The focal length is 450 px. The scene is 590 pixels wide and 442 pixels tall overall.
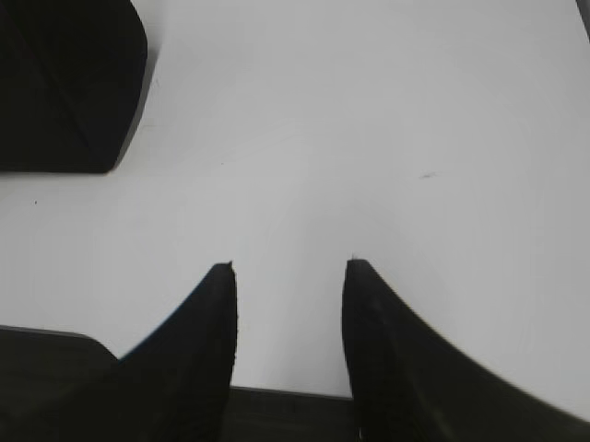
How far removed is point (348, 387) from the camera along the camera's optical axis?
0.324 meters

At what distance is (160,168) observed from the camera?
403 millimetres

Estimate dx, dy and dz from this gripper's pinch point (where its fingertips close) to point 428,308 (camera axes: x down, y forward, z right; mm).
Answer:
(54, 223, 101)

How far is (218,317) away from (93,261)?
0.320 meters

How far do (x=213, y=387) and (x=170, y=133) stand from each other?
0.359m

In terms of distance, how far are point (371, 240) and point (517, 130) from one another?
6.62 inches

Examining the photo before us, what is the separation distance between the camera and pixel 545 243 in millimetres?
360

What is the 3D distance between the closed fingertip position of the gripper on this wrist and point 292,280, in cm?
24.0

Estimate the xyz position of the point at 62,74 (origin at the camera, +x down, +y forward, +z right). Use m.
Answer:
(-0.096, 0.337, -0.174)

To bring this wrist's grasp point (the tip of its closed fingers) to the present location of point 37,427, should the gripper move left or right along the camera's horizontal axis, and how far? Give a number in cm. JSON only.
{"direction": "left", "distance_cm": 3.1}

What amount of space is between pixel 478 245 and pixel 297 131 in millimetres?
183

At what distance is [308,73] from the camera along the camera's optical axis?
438 mm

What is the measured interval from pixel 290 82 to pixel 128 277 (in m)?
0.229

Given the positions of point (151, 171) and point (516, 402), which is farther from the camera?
point (151, 171)

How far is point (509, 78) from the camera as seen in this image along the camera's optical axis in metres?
0.426

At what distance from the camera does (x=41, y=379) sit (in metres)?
0.331

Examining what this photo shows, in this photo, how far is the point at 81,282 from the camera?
1.198ft

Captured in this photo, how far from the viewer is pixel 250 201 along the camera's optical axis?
0.387 meters

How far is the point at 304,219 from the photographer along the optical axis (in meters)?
0.378

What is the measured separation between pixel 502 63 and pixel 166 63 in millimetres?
324

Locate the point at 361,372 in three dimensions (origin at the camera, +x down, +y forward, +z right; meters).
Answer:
(0.037, 0.100, 0.014)

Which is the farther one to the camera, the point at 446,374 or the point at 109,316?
the point at 109,316

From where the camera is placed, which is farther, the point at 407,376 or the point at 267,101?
the point at 267,101

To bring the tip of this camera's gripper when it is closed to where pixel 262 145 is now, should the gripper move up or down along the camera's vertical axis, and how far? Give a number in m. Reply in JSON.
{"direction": "up", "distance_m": 0.079}

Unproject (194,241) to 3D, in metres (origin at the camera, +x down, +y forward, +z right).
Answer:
(0.031, 0.375, -0.085)
